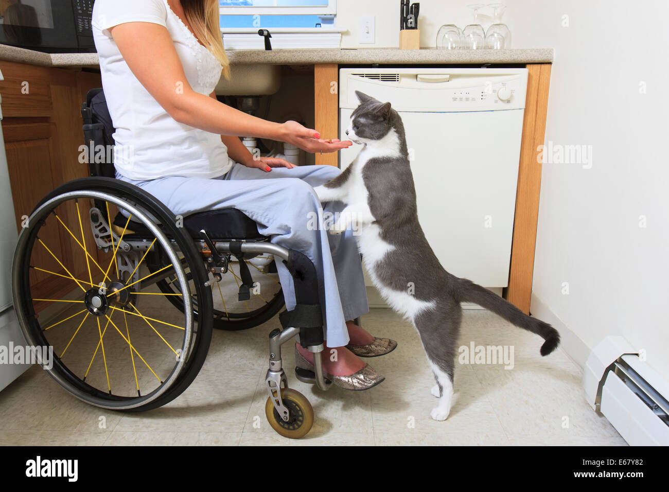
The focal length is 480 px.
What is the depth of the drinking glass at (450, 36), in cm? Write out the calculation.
Edges: (436, 37), (461, 37)
Actual size ≈ 11.1 cm
Apparent size = 461 - 436 = 25 px
Depth = focal length × actual size / apparent size = 480 × 11.1 / 25 = 213.1 cm
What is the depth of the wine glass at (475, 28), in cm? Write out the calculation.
Edges: (473, 4), (473, 49)
Actual size ≈ 19.7 cm
Apparent size = 49 - 4 = 45 px
Depth = focal length × actual size / apparent size = 480 × 19.7 / 45 = 210.1 cm
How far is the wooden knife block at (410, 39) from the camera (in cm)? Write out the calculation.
Edges: (399, 39), (419, 39)
Actual size ≈ 9.0 cm
Apparent size = 419 - 399 = 20 px
Depth = focal length × actual size / apparent size = 480 × 9.0 / 20 = 216.0 cm
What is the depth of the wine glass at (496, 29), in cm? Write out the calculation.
Edges: (498, 3), (498, 49)
Actual size ≈ 19.5 cm
Apparent size = 49 - 3 = 46 px
Depth = focal length × actual size / apparent size = 480 × 19.5 / 46 = 203.5 cm
